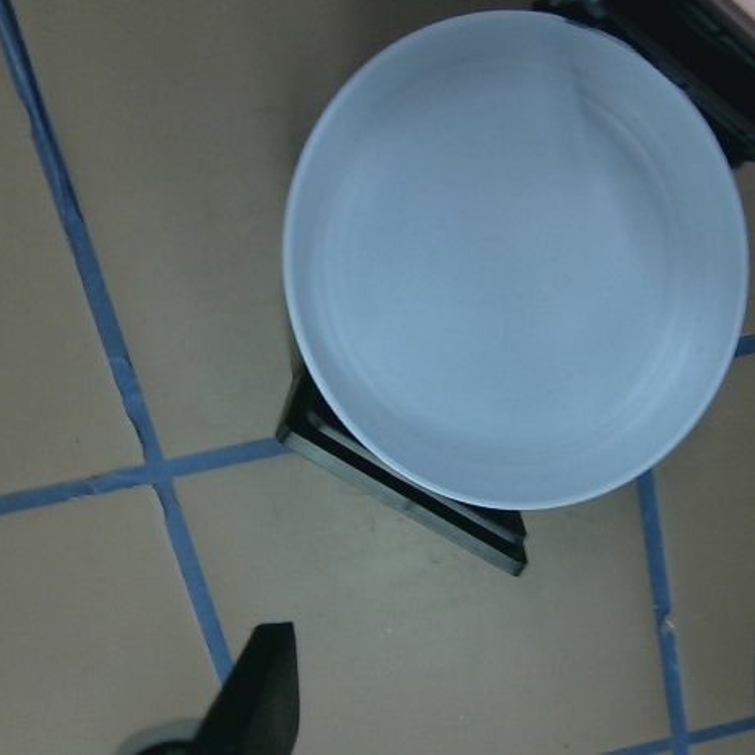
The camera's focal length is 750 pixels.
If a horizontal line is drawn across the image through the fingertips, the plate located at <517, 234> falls above it.
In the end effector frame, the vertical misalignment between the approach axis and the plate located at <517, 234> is 9.7 cm up.
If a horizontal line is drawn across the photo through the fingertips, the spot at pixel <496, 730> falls below it.
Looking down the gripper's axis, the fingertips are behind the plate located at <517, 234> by 18.9 cm.
